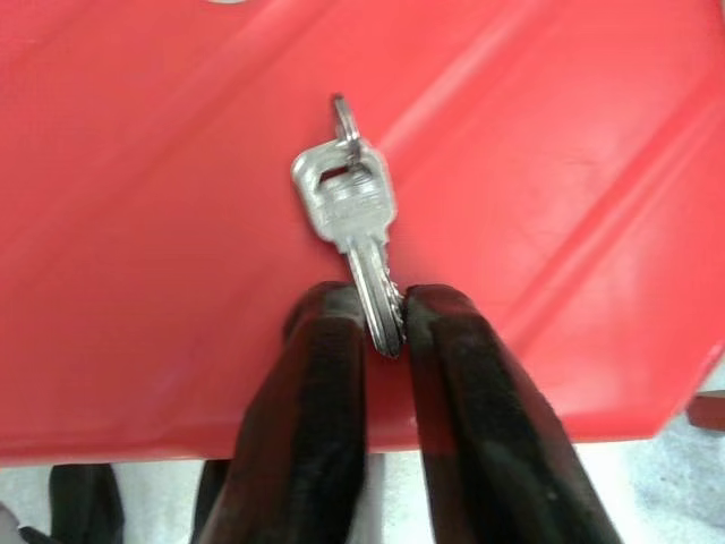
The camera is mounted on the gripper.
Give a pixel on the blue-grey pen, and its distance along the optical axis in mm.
I can't find the blue-grey pen in this picture.
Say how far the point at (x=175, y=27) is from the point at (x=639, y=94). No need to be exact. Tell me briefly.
approx 119 mm
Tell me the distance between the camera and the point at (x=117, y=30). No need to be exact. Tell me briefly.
The depth is 109 mm.
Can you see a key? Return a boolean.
true
